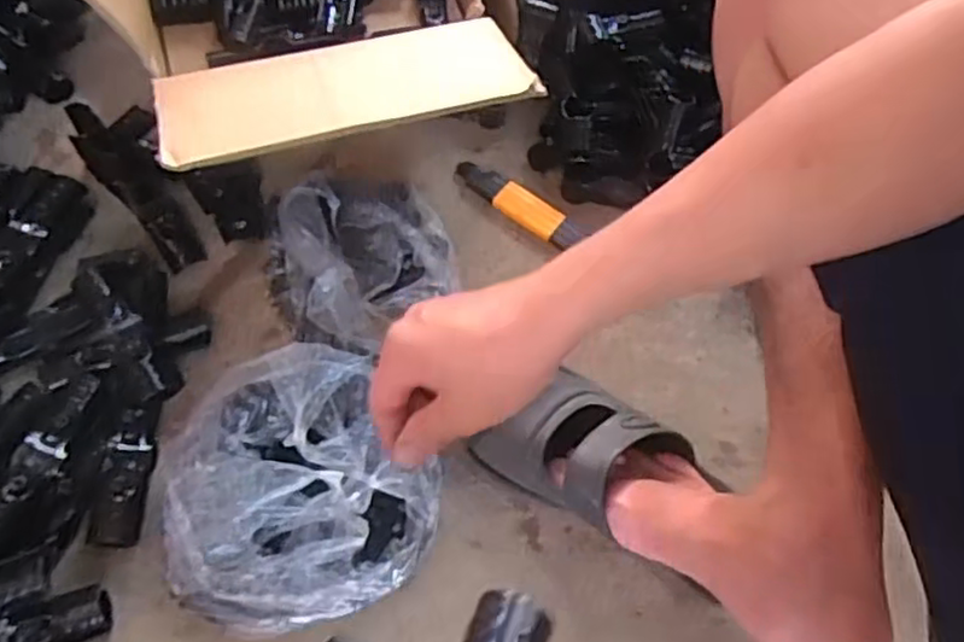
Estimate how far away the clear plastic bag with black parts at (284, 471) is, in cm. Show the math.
Opposite edges: (297, 342), (297, 631)
Actual size: about 21.6 cm
Size in the image = 631 - 342 = 289 px
Focal length: about 790 px
Depth = focal length * actual size / size in the image = 790 * 21.6 / 289 = 59.0 cm
